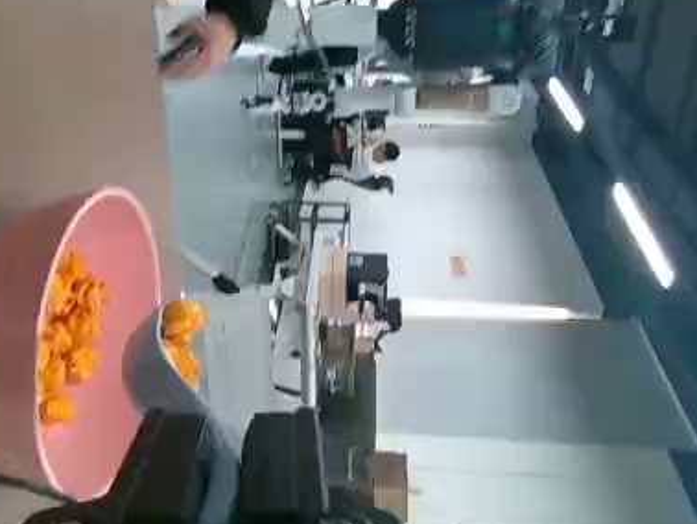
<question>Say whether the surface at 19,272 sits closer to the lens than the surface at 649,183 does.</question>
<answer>Yep</answer>
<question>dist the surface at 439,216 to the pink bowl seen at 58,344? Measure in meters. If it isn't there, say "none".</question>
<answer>6.67</answer>
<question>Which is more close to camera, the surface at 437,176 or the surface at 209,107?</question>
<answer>surface at 209,107</answer>
